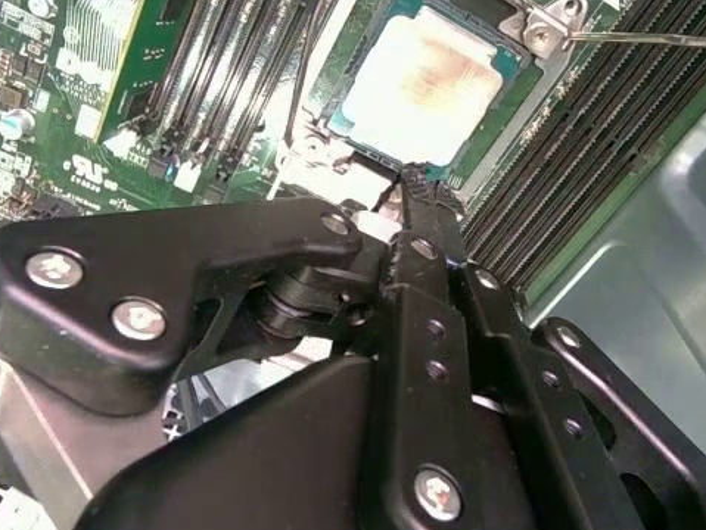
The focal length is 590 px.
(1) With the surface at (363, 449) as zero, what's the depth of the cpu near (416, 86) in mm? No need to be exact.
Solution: 117
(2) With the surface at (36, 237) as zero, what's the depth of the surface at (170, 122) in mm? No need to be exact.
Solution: 130
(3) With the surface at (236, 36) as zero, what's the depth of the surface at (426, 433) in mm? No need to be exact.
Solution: -118
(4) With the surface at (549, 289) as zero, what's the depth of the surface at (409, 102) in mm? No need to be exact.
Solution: -47
